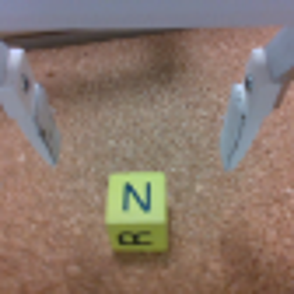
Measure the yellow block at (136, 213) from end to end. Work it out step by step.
Actual size ~ 4.5 cm
Edges: (136, 173), (136, 250)
Size in pixels = 250 - 173 = 77 px
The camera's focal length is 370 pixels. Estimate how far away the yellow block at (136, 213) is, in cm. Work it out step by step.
Distance = focal length * actual size / size in pixels = 370 * 4.5 / 77 = 21.6 cm
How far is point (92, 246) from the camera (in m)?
0.227
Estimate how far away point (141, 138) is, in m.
0.284
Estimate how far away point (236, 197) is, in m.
0.245
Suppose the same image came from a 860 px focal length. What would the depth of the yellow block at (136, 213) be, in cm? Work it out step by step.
Distance = focal length * actual size / size in pixels = 860 * 4.5 / 77 = 50.3 cm
